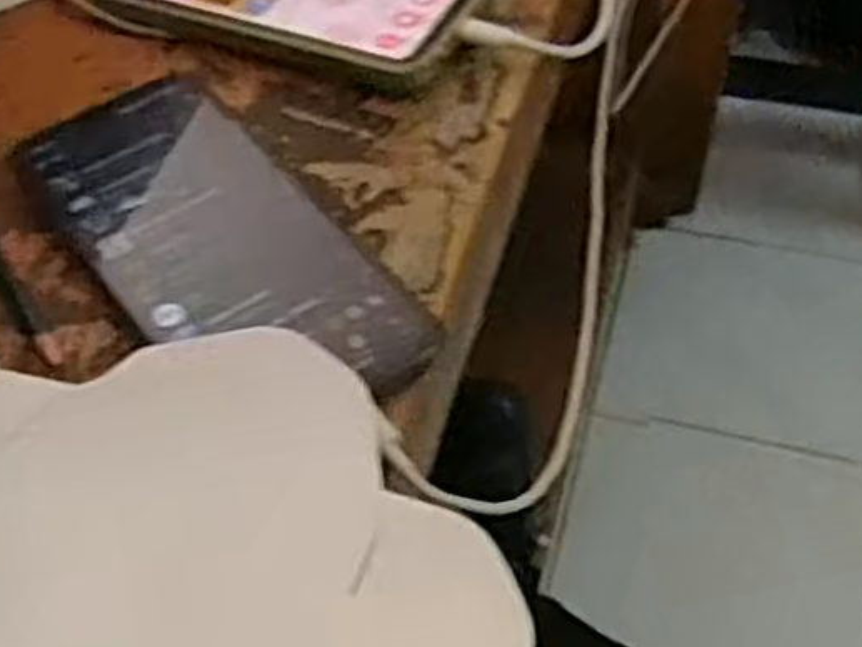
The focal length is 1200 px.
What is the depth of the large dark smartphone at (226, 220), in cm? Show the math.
Opposite edges: (92, 108), (385, 400)
Real size parallel to the image plane ≈ 14.1 cm
Apparent size = sqrt((385 - 92)^2 + (400 - 108)^2) = 414 px
Depth = focal length * real size / apparent size = 1200 * 14.1 / 414 = 40.9 cm
